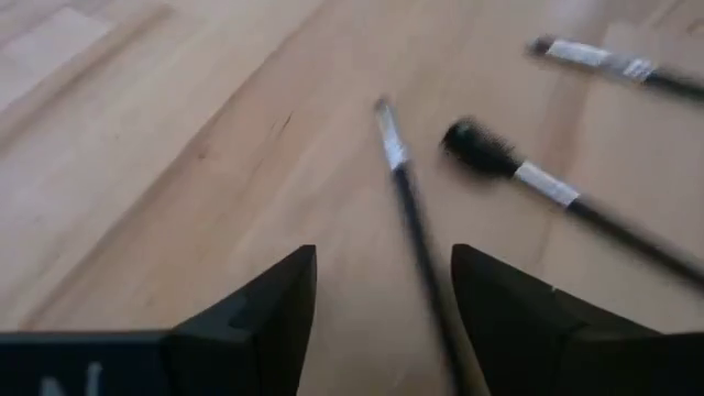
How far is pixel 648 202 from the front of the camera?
0.138 metres

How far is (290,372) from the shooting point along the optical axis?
0.080 metres

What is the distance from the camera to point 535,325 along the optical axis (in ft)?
0.217

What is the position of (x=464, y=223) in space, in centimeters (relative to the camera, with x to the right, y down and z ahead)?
(4.1, 0.9, 13.3)

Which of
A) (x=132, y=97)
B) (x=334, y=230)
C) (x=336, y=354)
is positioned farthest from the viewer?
(x=132, y=97)

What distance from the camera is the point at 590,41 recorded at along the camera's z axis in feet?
0.609

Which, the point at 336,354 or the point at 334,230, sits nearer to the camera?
the point at 336,354

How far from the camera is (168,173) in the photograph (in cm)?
14.5

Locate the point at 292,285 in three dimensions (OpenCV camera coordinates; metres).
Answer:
(-0.014, 0.018, 0.078)

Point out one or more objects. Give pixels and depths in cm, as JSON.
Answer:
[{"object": "thin brush", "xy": [416, 224], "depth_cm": 13.1}]

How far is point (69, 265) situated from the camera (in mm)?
125

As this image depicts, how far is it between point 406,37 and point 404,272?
0.128 m

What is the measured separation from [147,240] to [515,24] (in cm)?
20.7

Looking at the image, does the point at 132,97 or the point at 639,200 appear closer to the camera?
the point at 639,200

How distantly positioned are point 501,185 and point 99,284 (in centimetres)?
15.2

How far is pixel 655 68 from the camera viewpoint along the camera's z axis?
173 mm

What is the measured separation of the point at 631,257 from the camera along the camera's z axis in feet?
0.415

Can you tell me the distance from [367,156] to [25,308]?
0.431ft
